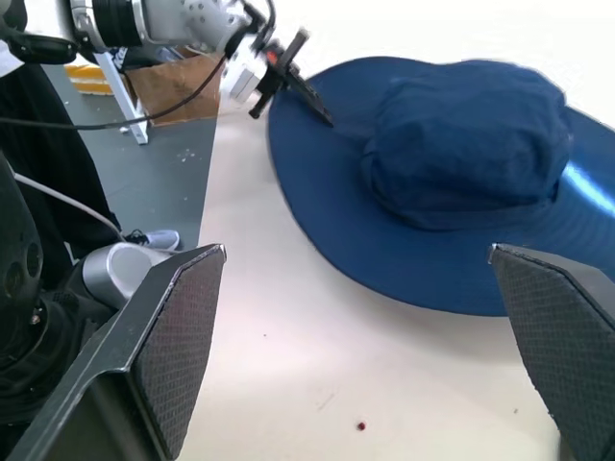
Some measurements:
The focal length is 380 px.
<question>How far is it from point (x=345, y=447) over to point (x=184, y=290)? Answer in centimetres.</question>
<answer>19.8</answer>
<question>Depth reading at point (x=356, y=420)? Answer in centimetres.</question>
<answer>23.4</answer>
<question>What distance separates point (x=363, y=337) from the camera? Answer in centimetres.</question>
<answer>26.2</answer>
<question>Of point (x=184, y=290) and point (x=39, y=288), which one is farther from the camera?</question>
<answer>point (x=39, y=288)</answer>
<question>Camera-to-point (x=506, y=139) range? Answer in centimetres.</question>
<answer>24.2</answer>
